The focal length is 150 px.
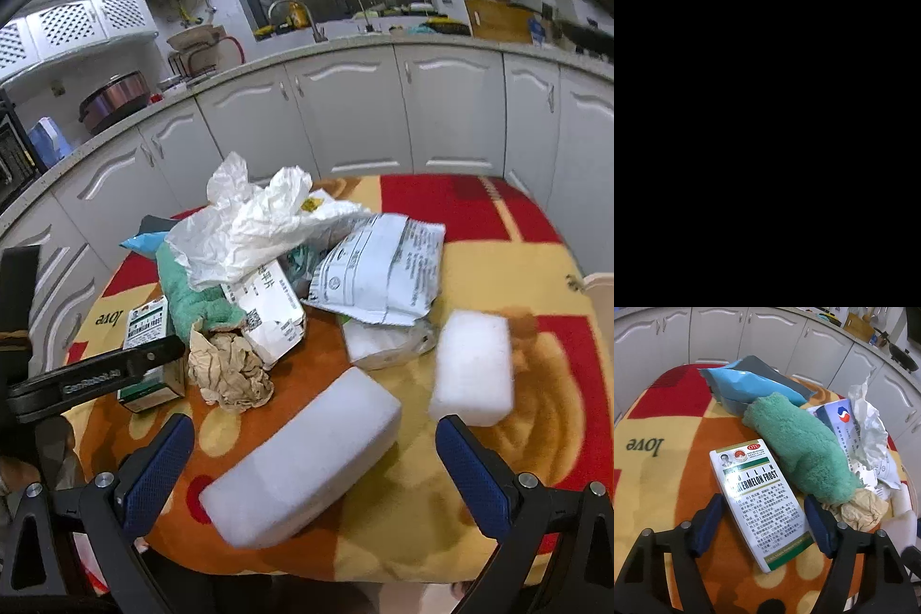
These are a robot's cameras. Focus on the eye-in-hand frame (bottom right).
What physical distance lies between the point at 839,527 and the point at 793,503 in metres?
0.044

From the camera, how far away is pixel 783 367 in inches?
43.77

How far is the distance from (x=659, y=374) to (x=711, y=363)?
1.821 feet

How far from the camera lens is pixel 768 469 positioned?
11.9cm

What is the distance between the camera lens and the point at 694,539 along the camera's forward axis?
0.211ft

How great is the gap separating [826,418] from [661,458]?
0.175 m

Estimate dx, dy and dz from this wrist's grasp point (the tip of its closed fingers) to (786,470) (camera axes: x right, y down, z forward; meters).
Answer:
(0.020, -0.027, 0.003)

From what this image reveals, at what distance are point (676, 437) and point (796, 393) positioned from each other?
0.137 meters

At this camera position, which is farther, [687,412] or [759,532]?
[687,412]

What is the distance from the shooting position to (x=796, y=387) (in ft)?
0.422

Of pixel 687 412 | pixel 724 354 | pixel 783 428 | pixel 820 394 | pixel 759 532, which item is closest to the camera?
pixel 759 532

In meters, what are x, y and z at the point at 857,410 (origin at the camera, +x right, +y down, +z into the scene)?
(0.089, -0.049, 0.116)

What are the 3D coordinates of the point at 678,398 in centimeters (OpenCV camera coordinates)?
(-13.0, -9.1, 17.1)

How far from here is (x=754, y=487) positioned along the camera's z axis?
0.109 metres

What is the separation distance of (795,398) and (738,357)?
124.2cm

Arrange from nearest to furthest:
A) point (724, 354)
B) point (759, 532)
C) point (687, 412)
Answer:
point (759, 532), point (687, 412), point (724, 354)

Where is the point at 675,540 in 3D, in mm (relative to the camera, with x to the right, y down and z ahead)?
(-50, 43, 59)

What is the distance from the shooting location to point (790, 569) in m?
0.101

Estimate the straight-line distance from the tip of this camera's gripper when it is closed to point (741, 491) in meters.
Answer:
0.032

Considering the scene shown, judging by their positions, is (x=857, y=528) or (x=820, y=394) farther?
(x=820, y=394)

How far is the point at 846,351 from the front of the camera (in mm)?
886

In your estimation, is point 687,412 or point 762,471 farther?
point 687,412

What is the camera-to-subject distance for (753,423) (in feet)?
0.463

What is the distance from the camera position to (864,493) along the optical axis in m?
0.104

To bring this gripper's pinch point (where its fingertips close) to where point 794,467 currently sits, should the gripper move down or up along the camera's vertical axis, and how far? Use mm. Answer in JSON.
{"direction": "up", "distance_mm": 30}

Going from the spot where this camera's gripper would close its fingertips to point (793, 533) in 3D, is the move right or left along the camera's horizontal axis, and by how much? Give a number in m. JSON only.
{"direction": "right", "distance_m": 0.023}

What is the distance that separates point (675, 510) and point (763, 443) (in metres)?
0.101
